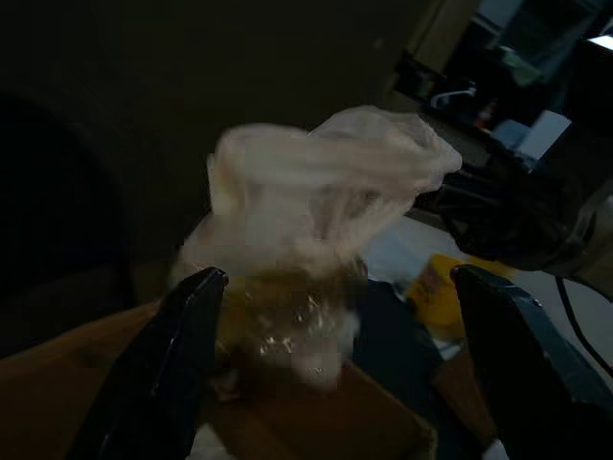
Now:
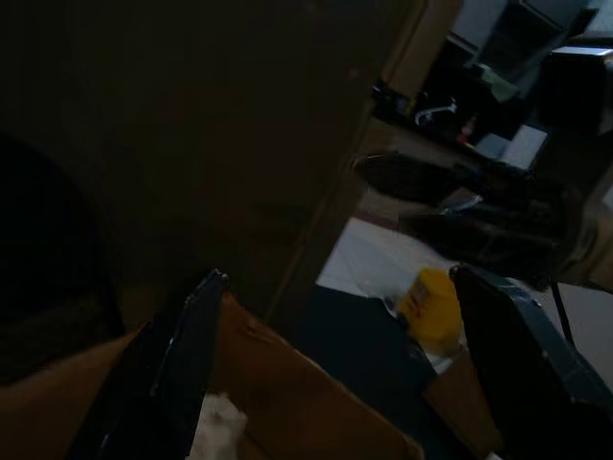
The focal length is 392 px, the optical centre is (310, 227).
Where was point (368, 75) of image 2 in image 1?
[393, 46]
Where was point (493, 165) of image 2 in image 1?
moved
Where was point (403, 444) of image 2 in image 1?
[415, 426]
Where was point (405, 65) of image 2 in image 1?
[432, 37]
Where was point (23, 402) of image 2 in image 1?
[36, 367]
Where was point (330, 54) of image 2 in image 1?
[355, 22]
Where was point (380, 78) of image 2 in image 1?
[406, 49]
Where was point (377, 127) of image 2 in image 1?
[400, 103]
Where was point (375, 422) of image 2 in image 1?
[388, 403]
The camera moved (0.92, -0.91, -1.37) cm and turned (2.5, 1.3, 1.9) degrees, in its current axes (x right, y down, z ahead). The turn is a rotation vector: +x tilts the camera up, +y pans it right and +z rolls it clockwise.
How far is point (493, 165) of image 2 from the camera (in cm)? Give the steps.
In image 1: it moved, so can't triangulate
Depth ≈ 20.0 cm
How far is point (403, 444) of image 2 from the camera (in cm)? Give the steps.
In image 1: (415, 426)
Lens distortion: small
With the camera's turn undone = (415, 426) rotated by (-2.5, -1.3, -1.9) degrees = (415, 443)
Disparity in x = 415 − 403 = 12 px
Pixels from centre = 415 − 310 = 105 px
Depth = (focal length × move right − pixels from centre × move ahead) ÷ disparity = (392 × 0.92 − 105 × (-1.37)) ÷ 12 = (360.64 − (-143.85)) ÷ 12 = 504.49 ÷ 12 = 42.0 cm
